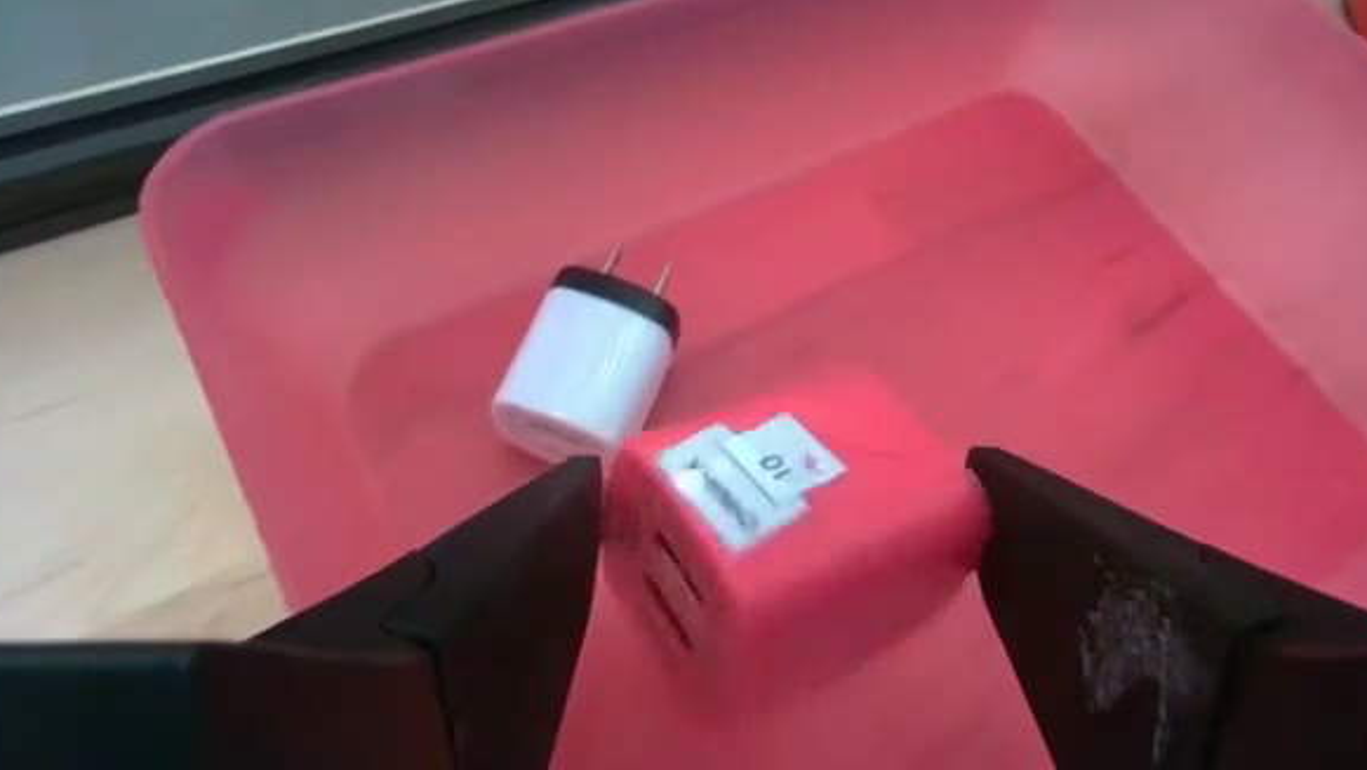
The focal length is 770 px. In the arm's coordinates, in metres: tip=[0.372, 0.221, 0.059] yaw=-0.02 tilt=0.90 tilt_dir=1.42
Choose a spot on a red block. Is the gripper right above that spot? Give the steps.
Red block: pixel (787, 521)
Spot straight below the gripper: (793, 487)
Gap right in the image ~ -0.006 m
Gap up in the image ~ -0.012 m
Image right, in the arm's axes = (cos(yaw), sin(yaw)) = (cos(-0.02), sin(-0.02)) = (1.000, -0.020)
Image up, in the arm's axes = (-sin(yaw), cos(yaw)) = (0.020, 1.000)
Move = gap right * image right + gap up * image up = -0.006 * (1.000, -0.020) + (-0.012) * (0.020, 1.000) = (-0.006, -0.012) m
Target = tip + move = (0.372, 0.221) + (-0.006, -0.012) = (0.366, 0.209) m
Distance to move = sqrt((-0.006)**2 + (-0.012)**2) = 0.013 m
Lined up (within 0.02 m)? 0.013 < 0.02, so yes
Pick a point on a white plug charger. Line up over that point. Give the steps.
White plug charger: pixel (582, 366)
Spot straight below the gripper: (793, 487)
Gap right in the image ~ -0.033 m
Gap up in the image ~ 0.034 m
Image right, in the arm's axes = (cos(yaw), sin(yaw)) = (cos(-0.02), sin(-0.02)) = (1.000, -0.020)
Image up, in the arm's axes = (-sin(yaw), cos(yaw)) = (0.020, 1.000)
Move = gap right * image right + gap up * image up = -0.033 * (1.000, -0.020) + 0.034 * (0.020, 1.000) = (-0.032, 0.035) m
Target = tip + move = (0.372, 0.221) + (-0.032, 0.035) = (0.340, 0.256) m
Distance to move = sqrt((-0.032)**2 + 0.035**2) = 0.047 m
Lined up already (within 0.02 m)? 0.047 >= 0.02, so no
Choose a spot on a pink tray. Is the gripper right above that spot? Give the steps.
Pink tray: pixel (1189, 297)
Spot straight below the gripper: (793, 487)
Gap right in the image ~ 0.143 m
Gap up in the image ~ 0.094 m
Image right, in the arm's axes = (cos(yaw), sin(yaw)) = (cos(-0.02), sin(-0.02)) = (1.000, -0.020)
Image up, in the arm's axes = (-sin(yaw), cos(yaw)) = (0.020, 1.000)
Move = gap right * image right + gap up * image up = 0.143 * (1.000, -0.020) + 0.094 * (0.020, 1.000) = (0.145, 0.091) m
Target = tip + move = (0.372, 0.221) + (0.145, 0.091) = (0.517, 0.312) m
Distance to move = sqrt(0.145**2 + 0.091**2) = 0.171 m
Lined up (within 0.02 m)? 0.171 >= 0.02, so no
